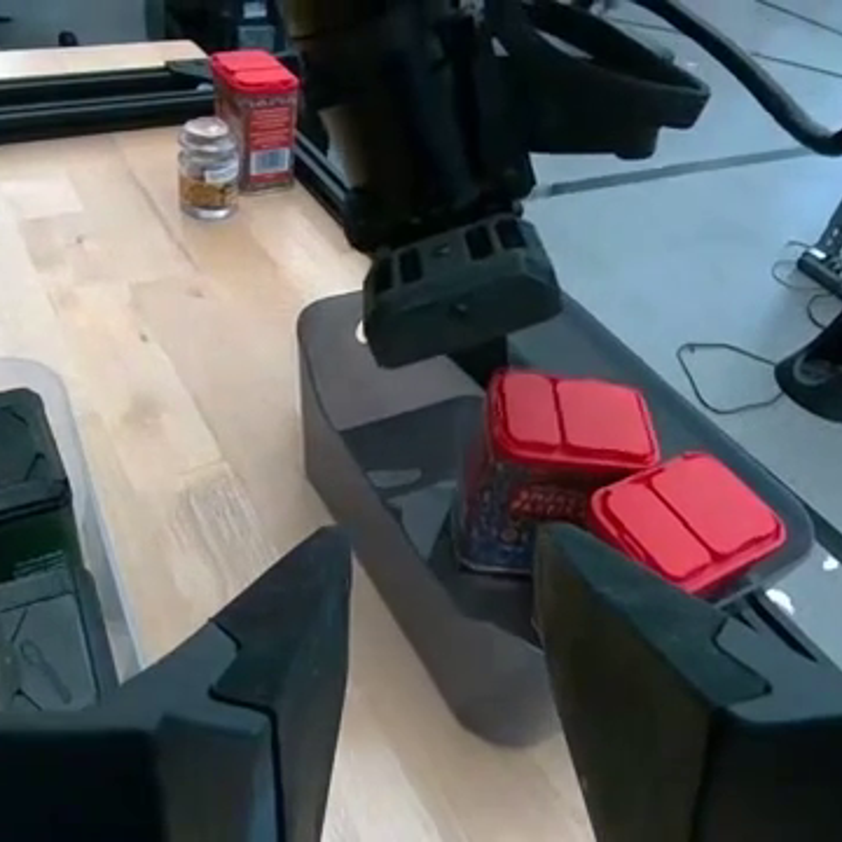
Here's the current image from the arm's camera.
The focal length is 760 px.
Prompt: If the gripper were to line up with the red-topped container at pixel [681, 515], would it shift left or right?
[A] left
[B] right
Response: B

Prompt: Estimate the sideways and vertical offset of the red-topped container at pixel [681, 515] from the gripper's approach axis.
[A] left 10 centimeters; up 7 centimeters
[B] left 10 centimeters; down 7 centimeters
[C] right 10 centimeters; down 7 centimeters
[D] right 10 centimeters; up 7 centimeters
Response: C

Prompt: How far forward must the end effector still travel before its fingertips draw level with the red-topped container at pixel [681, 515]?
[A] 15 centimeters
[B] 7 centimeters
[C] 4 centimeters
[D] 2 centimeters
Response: A

